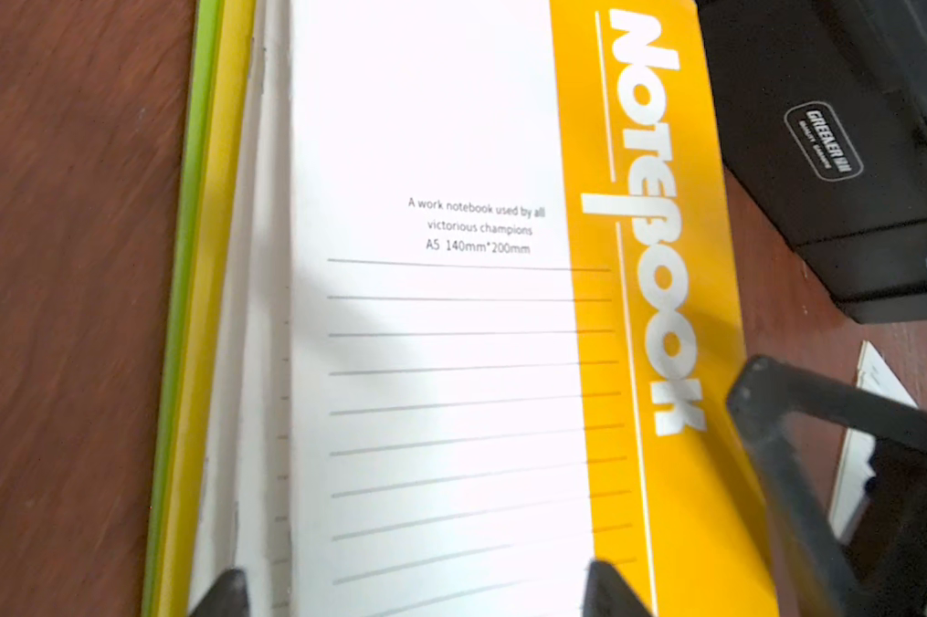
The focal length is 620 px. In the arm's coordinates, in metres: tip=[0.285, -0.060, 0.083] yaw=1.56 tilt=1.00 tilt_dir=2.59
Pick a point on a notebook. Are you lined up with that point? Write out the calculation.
Notebook: at (481, 351)
Where the gripper would land if it went straight down: (255, 548)
Offset right in the picture ≈ 0.057 m
Offset up in the picture ≈ 0.045 m
Picture right, in the arm's axes = (cos(yaw), sin(yaw)) = (cos(1.56), sin(1.56)) = (0.011, 1.000)
Picture up, in the arm's axes = (-sin(yaw), cos(yaw)) = (-1.000, 0.011)
Move = offset right × picture right + offset up × picture up = 0.057 × (0.011, 1.000) + 0.045 × (-1.000, 0.011) = (-0.044, 0.057) m
Goal = tip + move = (0.285, -0.060) + (-0.044, 0.057) = (0.241, -0.003) m
Length of the move = √((-0.044)² + 0.057²) = 0.072 m
Lined up (within 0.02 m)? 0.072 ≥ 0.02, so no
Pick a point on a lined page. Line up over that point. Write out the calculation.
Lined page: at (446, 306)
Where the gripper would land if it went straight down: (255, 548)
Offset right in the picture ≈ 0.043 m
Offset up in the picture ≈ 0.055 m
Picture right, in the arm's axes = (cos(yaw), sin(yaw)) = (cos(1.56), sin(1.56)) = (0.011, 1.000)
Picture up, in the arm's axes = (-sin(yaw), cos(yaw)) = (-1.000, 0.011)
Move = offset right × picture right + offset up × picture up = 0.043 × (0.011, 1.000) + 0.055 × (-1.000, 0.011) = (-0.055, 0.044) m
Goal = tip + move = (0.285, -0.060) + (-0.055, 0.044) = (0.230, -0.016) m
Length of the move = √((-0.055)² + 0.044²) = 0.070 m
Lined up before moving (within 0.02 m)? 0.070 ≥ 0.02, so no
